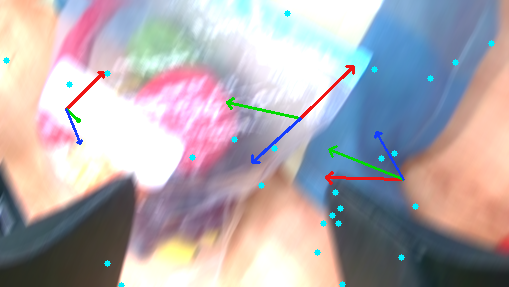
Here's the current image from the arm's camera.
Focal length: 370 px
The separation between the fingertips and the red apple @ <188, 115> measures 11.2 cm.
